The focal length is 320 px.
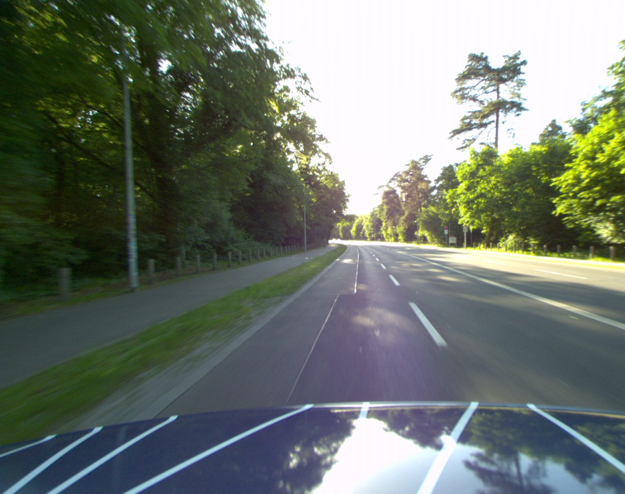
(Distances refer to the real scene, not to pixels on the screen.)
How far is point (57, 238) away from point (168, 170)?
4998 millimetres

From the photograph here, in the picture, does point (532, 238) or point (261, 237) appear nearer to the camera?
point (532, 238)

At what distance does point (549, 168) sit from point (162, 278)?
29.8 m

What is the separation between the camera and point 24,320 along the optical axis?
319 inches

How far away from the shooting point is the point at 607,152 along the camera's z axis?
1790 centimetres

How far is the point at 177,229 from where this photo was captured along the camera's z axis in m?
17.0

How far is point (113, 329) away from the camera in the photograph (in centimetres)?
701

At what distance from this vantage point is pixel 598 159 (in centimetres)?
1829

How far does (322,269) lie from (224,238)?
28.2ft

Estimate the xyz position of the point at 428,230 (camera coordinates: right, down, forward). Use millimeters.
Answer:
(23092, -3318, 59754)

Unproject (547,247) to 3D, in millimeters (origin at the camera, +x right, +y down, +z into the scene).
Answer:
(18487, 43, 22342)

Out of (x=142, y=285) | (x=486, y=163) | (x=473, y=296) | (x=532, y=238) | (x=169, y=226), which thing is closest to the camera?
(x=473, y=296)

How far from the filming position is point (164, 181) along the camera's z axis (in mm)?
16194

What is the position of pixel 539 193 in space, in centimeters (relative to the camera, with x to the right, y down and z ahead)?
(1977, -461, 2485)

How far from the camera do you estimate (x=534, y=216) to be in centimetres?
2430

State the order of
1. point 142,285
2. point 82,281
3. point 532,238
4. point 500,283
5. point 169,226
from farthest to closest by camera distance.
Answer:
point 532,238
point 169,226
point 82,281
point 142,285
point 500,283

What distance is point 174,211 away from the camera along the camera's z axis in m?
14.9

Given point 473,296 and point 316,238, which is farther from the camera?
point 316,238

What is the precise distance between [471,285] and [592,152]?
17.4 meters

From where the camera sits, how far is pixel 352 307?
7.80m

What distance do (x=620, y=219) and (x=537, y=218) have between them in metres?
8.53

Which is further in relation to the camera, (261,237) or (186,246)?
(261,237)

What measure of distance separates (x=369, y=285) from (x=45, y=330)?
8175 millimetres
